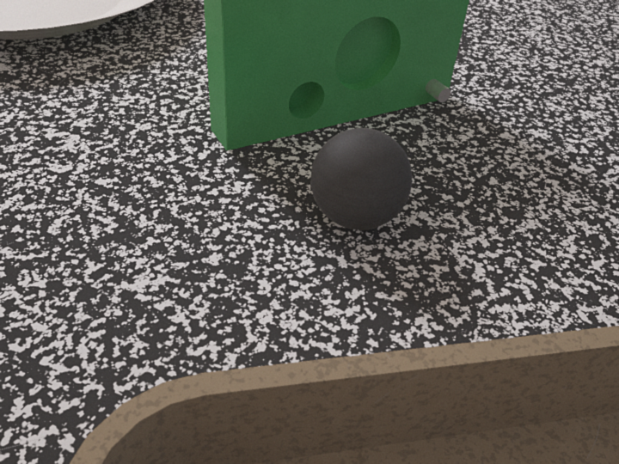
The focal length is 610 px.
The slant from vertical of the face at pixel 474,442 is 90 deg.
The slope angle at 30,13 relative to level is 0 deg.
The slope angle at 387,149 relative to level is 25 deg.
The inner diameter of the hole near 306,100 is 0.021 m.
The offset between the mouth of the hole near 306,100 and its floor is 0.012 m.
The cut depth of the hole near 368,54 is 0.008 m.
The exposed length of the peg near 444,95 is 0.012 m.
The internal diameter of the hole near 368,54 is 0.039 m.
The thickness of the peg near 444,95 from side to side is 0.009 m.
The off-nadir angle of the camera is 49 deg.
